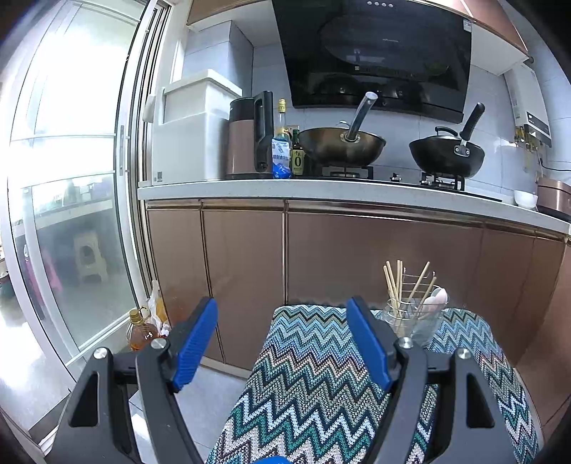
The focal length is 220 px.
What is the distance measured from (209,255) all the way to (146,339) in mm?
474

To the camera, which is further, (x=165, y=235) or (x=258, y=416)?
(x=165, y=235)

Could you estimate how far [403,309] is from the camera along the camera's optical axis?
15.42 inches

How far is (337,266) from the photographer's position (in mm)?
556

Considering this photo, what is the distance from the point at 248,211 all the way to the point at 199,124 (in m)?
0.305

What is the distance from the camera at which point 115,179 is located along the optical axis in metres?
0.682

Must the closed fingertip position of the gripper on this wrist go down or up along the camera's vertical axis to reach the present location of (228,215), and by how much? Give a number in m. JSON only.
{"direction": "up", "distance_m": 0.104}

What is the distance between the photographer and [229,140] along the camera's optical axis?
23.25 inches

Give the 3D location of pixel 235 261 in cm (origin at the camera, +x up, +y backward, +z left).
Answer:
(-6.2, -63.2, 13.8)

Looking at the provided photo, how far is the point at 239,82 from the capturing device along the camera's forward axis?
845 millimetres

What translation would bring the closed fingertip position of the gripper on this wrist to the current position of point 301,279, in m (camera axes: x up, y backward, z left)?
(-0.073, -0.463, -0.050)

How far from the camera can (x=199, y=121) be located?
0.542 m

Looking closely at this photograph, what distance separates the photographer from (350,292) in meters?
0.566

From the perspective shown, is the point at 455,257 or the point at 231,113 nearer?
the point at 455,257

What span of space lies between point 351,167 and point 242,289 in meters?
0.569

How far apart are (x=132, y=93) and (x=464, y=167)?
1.389m

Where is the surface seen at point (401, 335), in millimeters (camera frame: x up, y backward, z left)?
(-200, -380, -248)

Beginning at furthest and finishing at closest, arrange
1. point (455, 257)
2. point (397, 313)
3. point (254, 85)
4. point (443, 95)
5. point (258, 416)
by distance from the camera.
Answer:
point (254, 85) → point (443, 95) → point (455, 257) → point (397, 313) → point (258, 416)

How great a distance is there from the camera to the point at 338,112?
930 millimetres

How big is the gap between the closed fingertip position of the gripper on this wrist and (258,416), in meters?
0.285

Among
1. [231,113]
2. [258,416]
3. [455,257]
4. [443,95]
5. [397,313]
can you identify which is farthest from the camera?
[443,95]

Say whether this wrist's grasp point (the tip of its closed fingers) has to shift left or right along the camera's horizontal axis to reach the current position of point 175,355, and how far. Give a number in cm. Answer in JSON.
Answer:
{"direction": "left", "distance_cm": 4.3}

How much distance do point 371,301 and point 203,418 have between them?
74.4cm

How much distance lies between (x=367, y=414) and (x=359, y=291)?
34.6cm

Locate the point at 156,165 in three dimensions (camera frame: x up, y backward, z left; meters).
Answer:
(0.253, -0.622, 0.426)

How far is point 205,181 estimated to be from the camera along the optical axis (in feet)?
1.923

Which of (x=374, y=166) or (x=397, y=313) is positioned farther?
(x=374, y=166)
